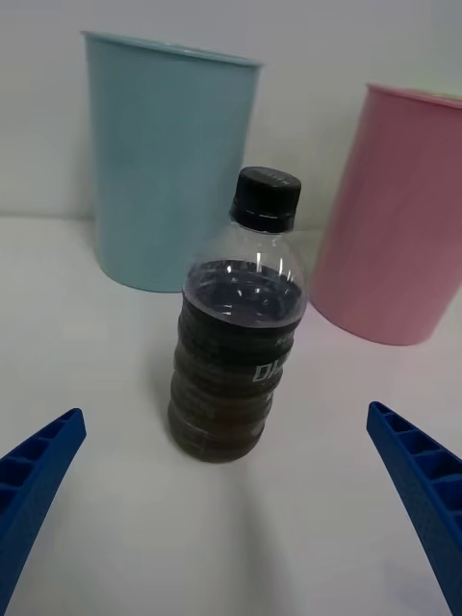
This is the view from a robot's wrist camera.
The true width of the bottle located at (238,320) is 62mm.
Ranking the pink bin located at (392,246) and the bottle located at (238,320) by depth, the farther comes out as the pink bin.
